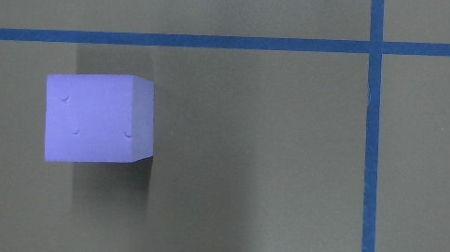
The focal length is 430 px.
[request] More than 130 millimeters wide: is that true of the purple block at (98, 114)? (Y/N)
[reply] N
